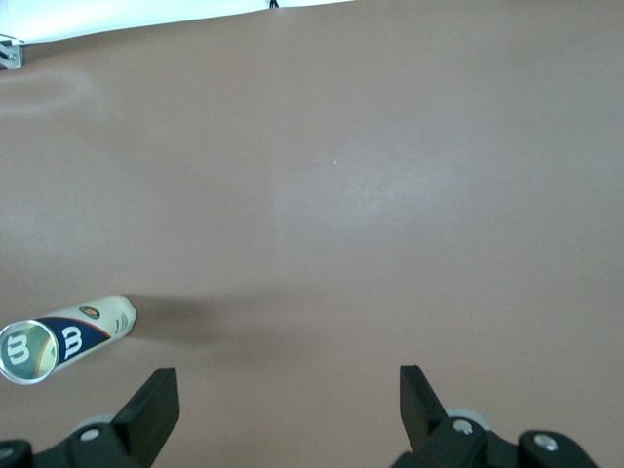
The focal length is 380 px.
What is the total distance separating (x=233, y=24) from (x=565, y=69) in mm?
567

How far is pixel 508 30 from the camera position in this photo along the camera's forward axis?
0.630m

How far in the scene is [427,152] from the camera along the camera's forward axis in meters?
0.637

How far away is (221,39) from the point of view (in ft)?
2.094

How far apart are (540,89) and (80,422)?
97.2cm

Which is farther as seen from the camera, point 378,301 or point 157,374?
point 378,301

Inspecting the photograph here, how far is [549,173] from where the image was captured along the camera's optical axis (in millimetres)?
633

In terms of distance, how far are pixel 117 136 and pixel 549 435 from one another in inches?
27.98

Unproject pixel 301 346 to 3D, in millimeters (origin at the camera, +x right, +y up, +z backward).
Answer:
(-21, -189, -641)

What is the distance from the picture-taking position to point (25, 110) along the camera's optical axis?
643 millimetres

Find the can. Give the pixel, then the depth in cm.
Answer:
(68, 336), 46.4 cm

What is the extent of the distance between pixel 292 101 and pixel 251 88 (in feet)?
0.246

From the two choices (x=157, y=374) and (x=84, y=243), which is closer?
(x=157, y=374)

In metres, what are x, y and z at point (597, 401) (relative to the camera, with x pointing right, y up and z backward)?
(0.480, -0.281, -0.634)

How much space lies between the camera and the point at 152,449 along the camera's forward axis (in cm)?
12.3

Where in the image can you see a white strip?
[146, 15]

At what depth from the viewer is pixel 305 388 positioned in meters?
0.641

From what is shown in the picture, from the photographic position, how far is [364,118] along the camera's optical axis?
0.638m

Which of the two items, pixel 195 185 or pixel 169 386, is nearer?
pixel 169 386
